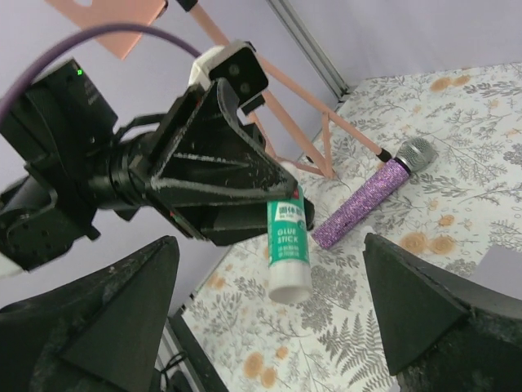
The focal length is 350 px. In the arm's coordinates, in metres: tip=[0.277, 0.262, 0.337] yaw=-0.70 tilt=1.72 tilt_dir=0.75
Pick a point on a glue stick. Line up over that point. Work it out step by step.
Glue stick: pixel (287, 245)
Going straight down, the gripper lands at: (290, 261)
Error right in the picture: about 0.000 m
Error up in the picture: about 0.008 m
Picture right, in the arm's axes = (cos(yaw), sin(yaw)) = (cos(-0.70), sin(-0.70)) = (0.765, -0.644)
Picture up, in the arm's axes = (-sin(yaw), cos(yaw)) = (0.644, 0.765)
Move = error right * picture right + error up * picture up = 0.000 * (0.765, -0.644) + 0.008 * (0.644, 0.765) = (0.005, 0.006) m
Target = tip + move = (0.277, 0.262) + (0.005, 0.006) = (0.282, 0.268) m
Length of the move = sqrt(0.005^2 + 0.006^2) = 0.008 m
Lined up to begin with (within 0.02 m)? 0.008 < 0.02, so yes
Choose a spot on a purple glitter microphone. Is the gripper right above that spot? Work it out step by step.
Purple glitter microphone: pixel (366, 200)
Going straight down, the gripper lands at: (290, 261)
Error right in the picture: about -0.039 m (measured parallel to the ground, though from here the point appears right of the landing spot)
Error up in the picture: about 0.333 m
Picture right, in the arm's axes = (cos(yaw), sin(yaw)) = (cos(-0.70), sin(-0.70)) = (0.765, -0.644)
Picture up, in the arm's axes = (-sin(yaw), cos(yaw)) = (0.644, 0.765)
Move = error right * picture right + error up * picture up = -0.039 * (0.765, -0.644) + 0.333 * (0.644, 0.765) = (0.185, 0.280) m
Target = tip + move = (0.277, 0.262) + (0.185, 0.280) = (0.462, 0.542) m
Length of the move = sqrt(0.185^2 + 0.280^2) = 0.336 m
Lined up (within 0.02 m)? 0.336 >= 0.02, so no
